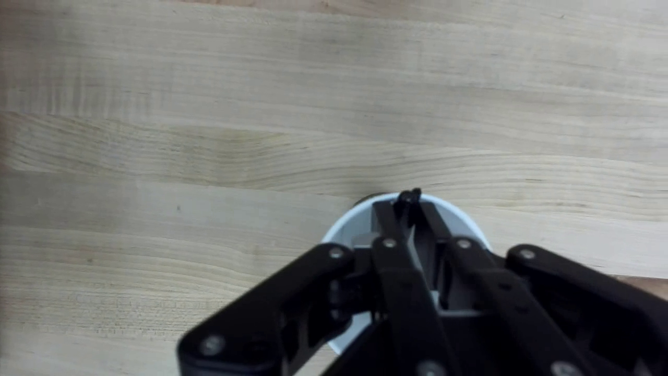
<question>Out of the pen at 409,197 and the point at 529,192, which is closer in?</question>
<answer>The closer one is the pen at 409,197.</answer>
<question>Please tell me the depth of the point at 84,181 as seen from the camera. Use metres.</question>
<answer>0.284 metres.</answer>
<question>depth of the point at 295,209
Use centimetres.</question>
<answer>That's 28.3 centimetres.</answer>
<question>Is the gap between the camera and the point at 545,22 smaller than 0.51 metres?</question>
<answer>yes</answer>
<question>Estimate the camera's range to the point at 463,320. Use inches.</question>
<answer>Somewhere near 3.7 inches.</answer>
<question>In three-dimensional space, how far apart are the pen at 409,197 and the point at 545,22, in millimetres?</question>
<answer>Roughly 185 millimetres in a straight line.</answer>
